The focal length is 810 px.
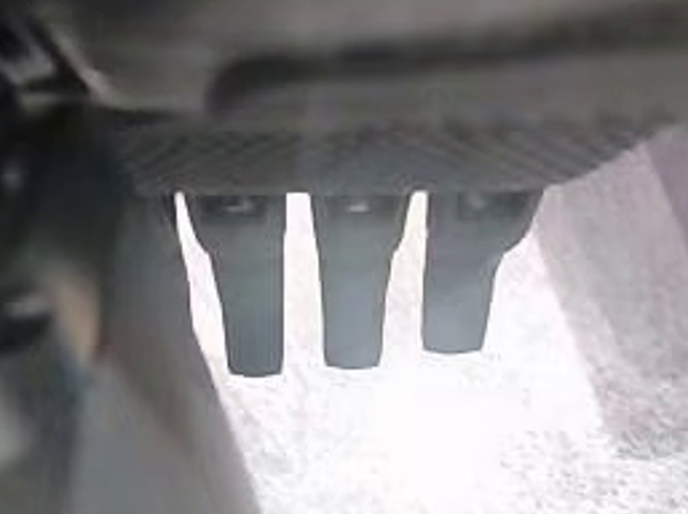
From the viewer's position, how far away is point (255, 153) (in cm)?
6.6

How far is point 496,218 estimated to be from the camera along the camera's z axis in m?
0.10

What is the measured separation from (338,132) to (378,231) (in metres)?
0.05

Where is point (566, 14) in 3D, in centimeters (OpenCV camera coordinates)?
(1.3, -1.4, 5.3)

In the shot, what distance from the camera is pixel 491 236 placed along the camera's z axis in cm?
10.8

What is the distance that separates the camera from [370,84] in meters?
0.06

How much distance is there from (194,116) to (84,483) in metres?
0.03

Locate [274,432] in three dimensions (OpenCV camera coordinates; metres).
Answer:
(-0.047, 0.119, 0.534)

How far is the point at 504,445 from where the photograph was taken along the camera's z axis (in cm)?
57.2

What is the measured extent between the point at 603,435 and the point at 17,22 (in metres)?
0.60

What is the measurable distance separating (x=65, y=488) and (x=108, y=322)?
12mm

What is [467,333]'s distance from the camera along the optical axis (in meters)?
0.12

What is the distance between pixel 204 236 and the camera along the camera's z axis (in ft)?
0.36

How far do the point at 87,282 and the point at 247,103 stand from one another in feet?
0.06

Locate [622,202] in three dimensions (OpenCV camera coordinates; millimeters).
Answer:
(212, -37, 658)

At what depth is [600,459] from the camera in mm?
588

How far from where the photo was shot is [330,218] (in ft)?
0.36
